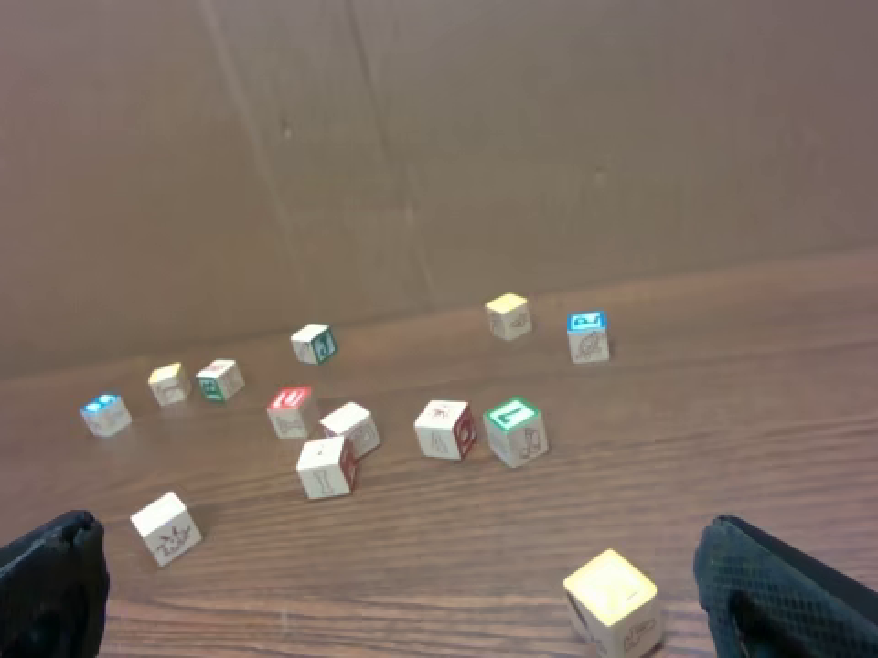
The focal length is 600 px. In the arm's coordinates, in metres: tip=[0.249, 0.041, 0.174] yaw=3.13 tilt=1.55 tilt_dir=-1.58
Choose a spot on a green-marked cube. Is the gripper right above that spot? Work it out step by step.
Green-marked cube: at (516, 430)
Going straight down, the gripper lands: below the image
Error right in the image ≈ 0.022 m
Error up in the image ≈ 0.244 m
Image right, in the arm's axes = (cos(yaw), sin(yaw)) = (cos(3.13), sin(3.13)) = (-1.000, 0.012)
Image up, in the arm's axes = (-sin(yaw), cos(yaw)) = (-0.012, -1.000)
Move = error right × image right + error up × image up = 0.022 × (-1.000, 0.012) + 0.244 × (-0.012, -1.000) = (-0.025, -0.244) m
New position = tip + move = (0.249, 0.041) + (-0.025, -0.244) = (0.224, -0.203) m
Length of the move = √((-0.025)² + (-0.244)²) = 0.245 m
Lined up (within 0.02 m)? 0.245 ≥ 0.02, so no
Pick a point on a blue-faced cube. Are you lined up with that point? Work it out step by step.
Blue-faced cube: at (586, 322)
Going straight down, the gripper lands: below the image
Error right in the image ≈ 0.097 m
Error up in the image ≈ 0.363 m
Image right, in the arm's axes = (cos(yaw), sin(yaw)) = (cos(3.13), sin(3.13)) = (-1.000, 0.012)
Image up, in the arm's axes = (-sin(yaw), cos(yaw)) = (-0.012, -1.000)
Move = error right × image right + error up × image up = 0.097 × (-1.000, 0.012) + 0.363 × (-0.012, -1.000) = (-0.101, -0.362) m
New position = tip + move = (0.249, 0.041) + (-0.101, -0.362) = (0.148, -0.321) m
Length of the move = √((-0.101)² + (-0.362)²) = 0.376 m
Lined up (within 0.02 m)? 0.376 ≥ 0.02, so no
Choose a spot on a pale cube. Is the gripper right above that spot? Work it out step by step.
Pale cube: at (161, 521)
Going straight down, the gripper lands: below the image
Error right in the image ≈ -0.218 m
Error up in the image ≈ 0.223 m
Image right, in the arm's axes = (cos(yaw), sin(yaw)) = (cos(3.13), sin(3.13)) = (-1.000, 0.012)
Image up, in the arm's axes = (-sin(yaw), cos(yaw)) = (-0.012, -1.000)
Move = error right × image right + error up × image up = -0.218 × (-1.000, 0.012) + 0.223 × (-0.012, -1.000) = (0.215, -0.226) m
New position = tip + move = (0.249, 0.041) + (0.215, -0.226) = (0.464, -0.185) m
Length of the move = √(0.215² + (-0.226)²) = 0.312 m
Lined up (within 0.02 m)? 0.312 ≥ 0.02, so no
